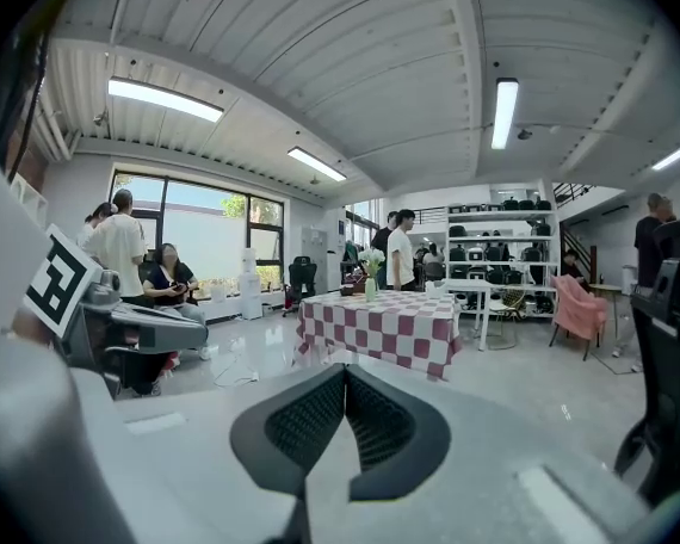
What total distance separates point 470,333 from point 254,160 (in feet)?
14.683

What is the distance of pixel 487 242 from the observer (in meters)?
2.697

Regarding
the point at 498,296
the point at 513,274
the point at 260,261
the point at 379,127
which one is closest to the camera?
the point at 379,127

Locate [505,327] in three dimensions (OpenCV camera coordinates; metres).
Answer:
(2.535, 0.848, 2.091)

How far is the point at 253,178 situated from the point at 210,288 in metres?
2.247

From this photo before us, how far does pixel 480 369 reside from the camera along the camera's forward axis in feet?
4.273

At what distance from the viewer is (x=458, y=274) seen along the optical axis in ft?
9.531

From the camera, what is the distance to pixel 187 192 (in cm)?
261.3

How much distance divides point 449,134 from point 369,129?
3.870 ft

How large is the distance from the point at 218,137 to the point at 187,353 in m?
2.915

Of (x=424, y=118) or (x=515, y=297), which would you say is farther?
(x=515, y=297)

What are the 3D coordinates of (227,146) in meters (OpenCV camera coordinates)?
(-1.754, -1.946, 2.219)

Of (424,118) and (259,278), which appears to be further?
(259,278)

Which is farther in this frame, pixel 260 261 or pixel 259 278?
pixel 260 261

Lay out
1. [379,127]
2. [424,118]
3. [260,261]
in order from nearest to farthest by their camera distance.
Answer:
[424,118], [379,127], [260,261]

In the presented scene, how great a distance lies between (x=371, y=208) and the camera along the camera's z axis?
7.233 meters

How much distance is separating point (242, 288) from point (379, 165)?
3.432 meters

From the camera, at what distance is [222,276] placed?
10.766ft

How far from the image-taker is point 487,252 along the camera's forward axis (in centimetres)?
255.6

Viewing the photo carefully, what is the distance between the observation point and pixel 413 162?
292.3 centimetres

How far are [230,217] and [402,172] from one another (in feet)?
11.975

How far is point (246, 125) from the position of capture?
1.876 m

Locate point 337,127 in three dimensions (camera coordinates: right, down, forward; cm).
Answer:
(-5.7, -199.1, 209.8)
